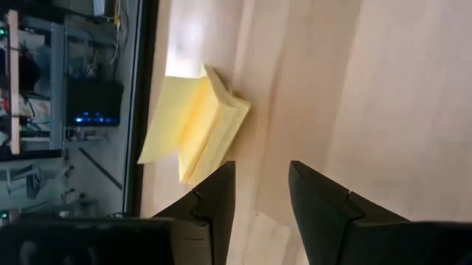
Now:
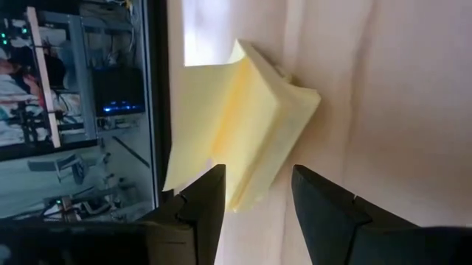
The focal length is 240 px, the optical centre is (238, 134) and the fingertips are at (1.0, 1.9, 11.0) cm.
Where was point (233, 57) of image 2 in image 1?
[200, 74]
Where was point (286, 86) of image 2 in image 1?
[228, 95]
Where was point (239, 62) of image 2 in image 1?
[201, 78]
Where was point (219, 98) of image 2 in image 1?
[187, 101]
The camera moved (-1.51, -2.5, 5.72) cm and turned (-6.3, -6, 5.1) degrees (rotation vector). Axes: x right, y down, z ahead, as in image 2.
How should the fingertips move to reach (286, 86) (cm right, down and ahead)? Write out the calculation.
In image 1: (228, 95)
Lens distortion: small
Without the rotation = (228, 95) rotated by (6.3, 6, -5.1) degrees = (249, 67)
Parallax in x = 249 - 286 = -37 px
Pixels from centre = 249 - 238 = 11 px
Depth = (focal length * move right - pixels from centre * move ahead) / parallax = (240 * (-1.51) - 11 * 5.72) / (-37) = (-362.4 - 62.92) / (-37) = -425.32 / (-37) = 11.5 cm
Right of the camera = (x - centre x) * depth / focal length = (286 - 238) * 11.5 / 240 = 2.3 cm
Down from the camera = (y - centre y) * depth / focal length = (86 - 134) * 11.5 / 240 = -2.3 cm
From the fingertips = (right, down, depth) - fingertips = (2.3, -2.3, 11.5) - (1.0, 1.9, 11.0) = (1.3, -4.2, 0.5) cm
Would the fingertips close on that exact spot? no
